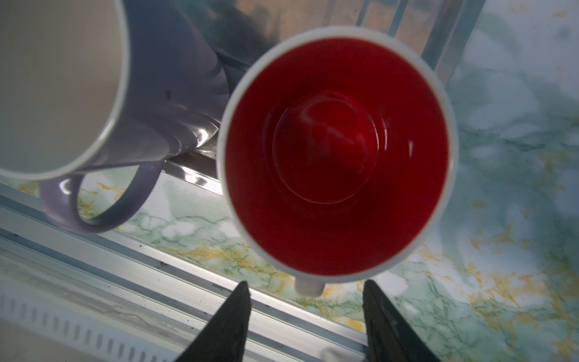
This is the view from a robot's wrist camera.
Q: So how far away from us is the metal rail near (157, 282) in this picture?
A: 18.1 cm.
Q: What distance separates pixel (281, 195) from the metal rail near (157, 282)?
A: 14.6 cm.
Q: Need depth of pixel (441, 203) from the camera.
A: 7.4 cm.
